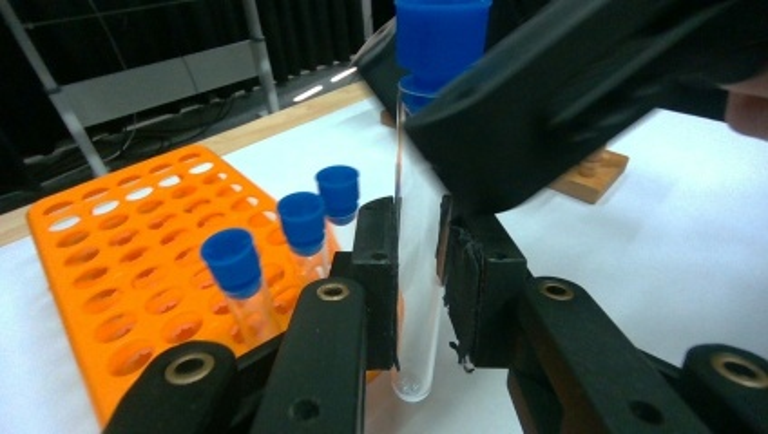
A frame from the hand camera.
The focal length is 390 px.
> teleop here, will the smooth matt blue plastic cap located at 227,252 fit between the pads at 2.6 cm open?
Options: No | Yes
Yes
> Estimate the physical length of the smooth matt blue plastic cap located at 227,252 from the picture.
2.2 cm
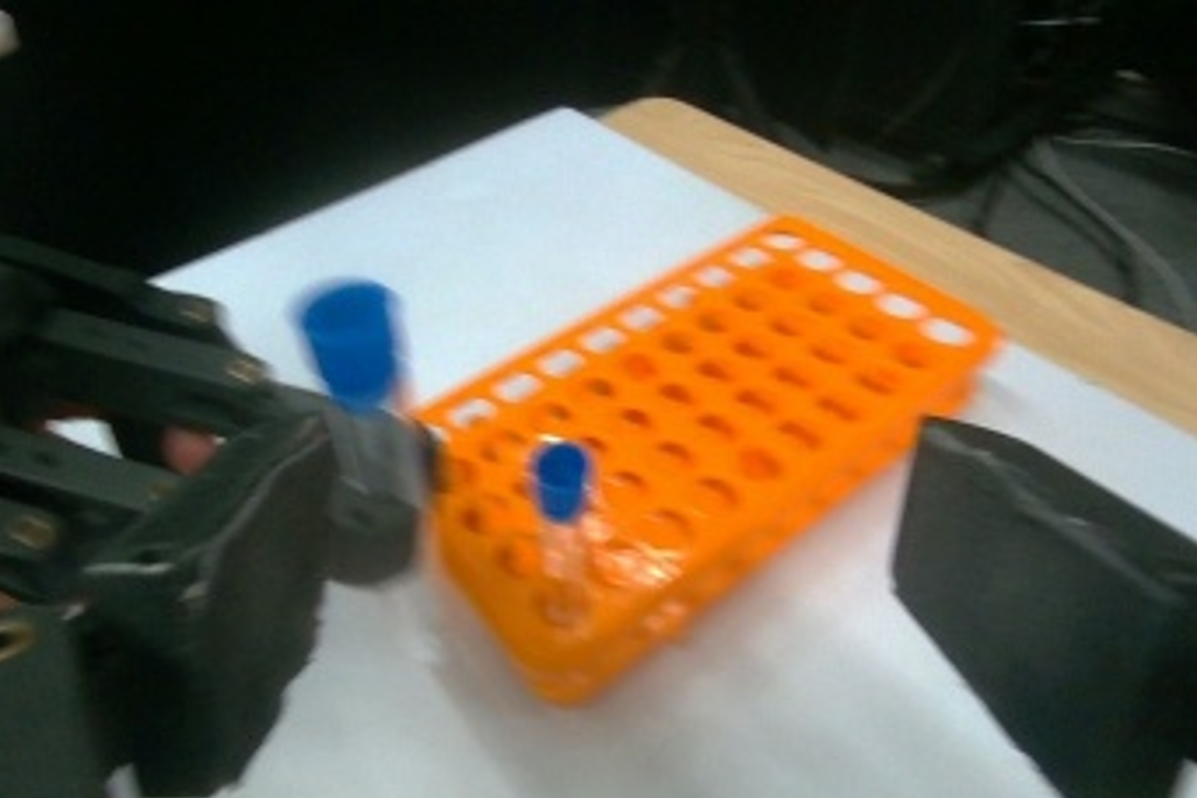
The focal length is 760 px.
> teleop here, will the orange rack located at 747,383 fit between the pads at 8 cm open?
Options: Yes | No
No
